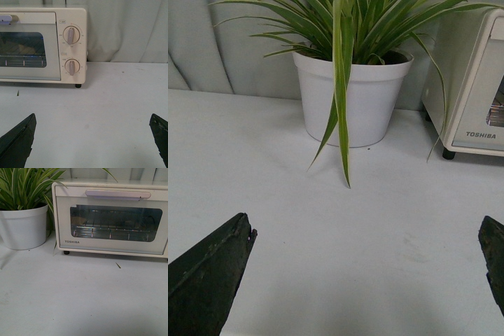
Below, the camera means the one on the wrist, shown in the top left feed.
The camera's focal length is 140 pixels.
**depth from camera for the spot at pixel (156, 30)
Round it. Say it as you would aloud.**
Nineteen inches

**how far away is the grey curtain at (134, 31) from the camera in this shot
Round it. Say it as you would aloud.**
Twenty inches

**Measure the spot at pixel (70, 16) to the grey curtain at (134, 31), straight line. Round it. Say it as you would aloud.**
Twelve inches

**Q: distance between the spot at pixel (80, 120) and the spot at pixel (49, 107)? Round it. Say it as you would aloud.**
Three inches

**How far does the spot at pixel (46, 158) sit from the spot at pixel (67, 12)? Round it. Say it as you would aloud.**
Eleven inches

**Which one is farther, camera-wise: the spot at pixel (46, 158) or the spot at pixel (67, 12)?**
The spot at pixel (67, 12)

